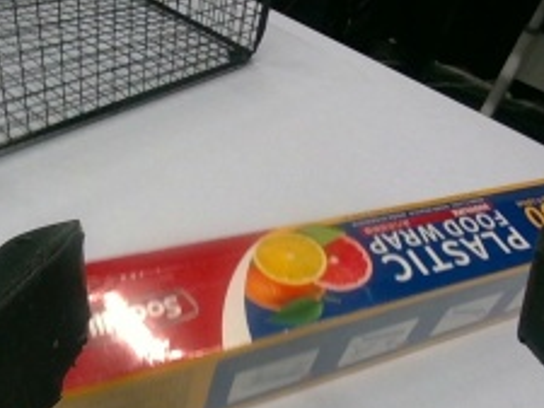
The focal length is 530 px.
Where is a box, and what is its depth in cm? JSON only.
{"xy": [235, 317], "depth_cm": 18.7}
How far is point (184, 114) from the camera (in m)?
0.377
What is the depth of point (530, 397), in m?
0.252
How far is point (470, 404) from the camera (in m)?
0.242
